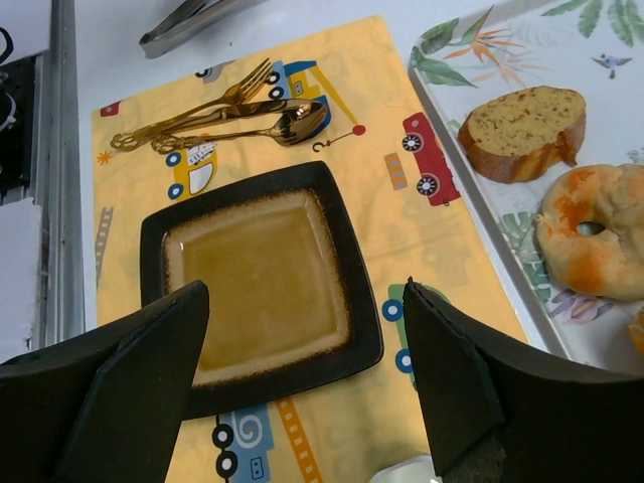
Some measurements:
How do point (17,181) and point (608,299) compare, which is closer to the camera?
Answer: point (608,299)
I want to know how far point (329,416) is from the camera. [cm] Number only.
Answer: 31.4
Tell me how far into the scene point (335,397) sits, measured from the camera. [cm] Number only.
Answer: 31.8
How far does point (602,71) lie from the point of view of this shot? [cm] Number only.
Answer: 37.6
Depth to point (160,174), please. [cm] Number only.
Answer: 42.8
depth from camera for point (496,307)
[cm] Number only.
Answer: 32.2
